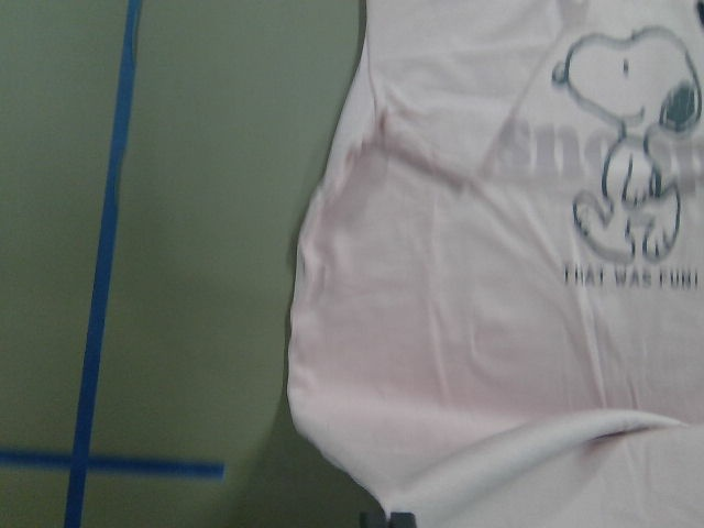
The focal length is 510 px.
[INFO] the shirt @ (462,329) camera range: 35.8cm
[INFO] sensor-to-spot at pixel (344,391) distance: 34.2cm
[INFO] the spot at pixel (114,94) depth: 33.5cm
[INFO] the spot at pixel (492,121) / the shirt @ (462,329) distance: 15.0cm
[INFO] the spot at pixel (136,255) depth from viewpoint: 33.6cm
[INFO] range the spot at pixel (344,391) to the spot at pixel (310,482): 6.8cm
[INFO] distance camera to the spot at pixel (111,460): 33.3cm
